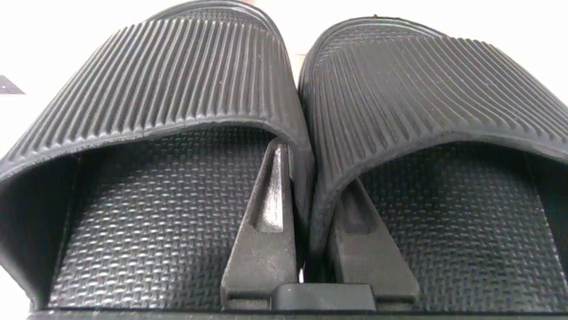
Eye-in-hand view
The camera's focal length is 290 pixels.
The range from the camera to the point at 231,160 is 13.3 centimetres.
